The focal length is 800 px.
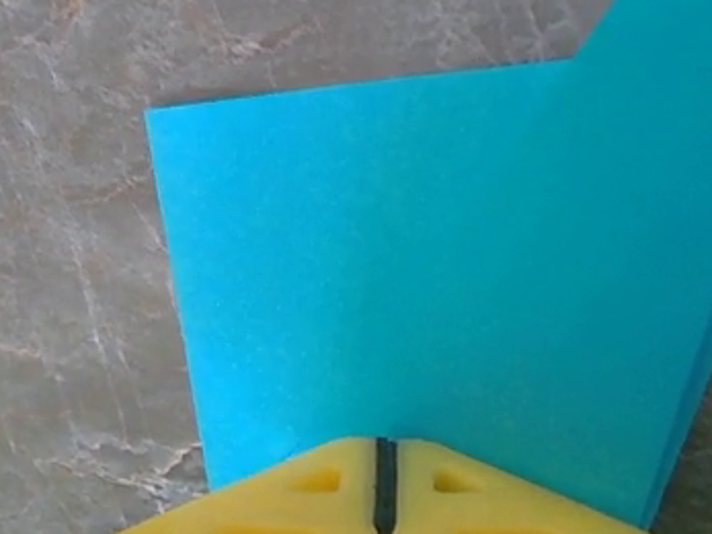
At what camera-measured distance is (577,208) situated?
0.237 ft

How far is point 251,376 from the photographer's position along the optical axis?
0.348ft

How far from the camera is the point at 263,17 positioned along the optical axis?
0.296ft

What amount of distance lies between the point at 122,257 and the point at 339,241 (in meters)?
0.045

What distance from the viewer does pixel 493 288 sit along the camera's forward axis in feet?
0.261

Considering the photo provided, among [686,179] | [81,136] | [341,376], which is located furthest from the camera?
[81,136]

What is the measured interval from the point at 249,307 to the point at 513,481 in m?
0.039

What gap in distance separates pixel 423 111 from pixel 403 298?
20 millimetres

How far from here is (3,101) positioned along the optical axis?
4.99 inches

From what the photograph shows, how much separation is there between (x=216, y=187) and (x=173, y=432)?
0.044 m

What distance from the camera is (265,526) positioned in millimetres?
74

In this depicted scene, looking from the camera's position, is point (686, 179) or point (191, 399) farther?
point (191, 399)

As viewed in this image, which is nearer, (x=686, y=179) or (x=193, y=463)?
(x=686, y=179)

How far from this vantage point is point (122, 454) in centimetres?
13.6

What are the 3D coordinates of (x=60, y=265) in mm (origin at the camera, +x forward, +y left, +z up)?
(131, 47, 0)

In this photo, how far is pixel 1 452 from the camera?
16.3 cm

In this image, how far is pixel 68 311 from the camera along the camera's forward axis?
0.133 meters

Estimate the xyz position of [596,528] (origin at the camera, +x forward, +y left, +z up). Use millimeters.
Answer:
(72, -21, -23)

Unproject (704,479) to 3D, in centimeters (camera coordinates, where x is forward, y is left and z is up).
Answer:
(7.6, -3.3, -2.0)

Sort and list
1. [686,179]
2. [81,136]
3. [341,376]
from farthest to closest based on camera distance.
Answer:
[81,136] → [341,376] → [686,179]

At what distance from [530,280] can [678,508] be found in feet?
0.087

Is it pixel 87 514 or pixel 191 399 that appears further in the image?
pixel 87 514

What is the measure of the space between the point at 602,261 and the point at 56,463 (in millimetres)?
115
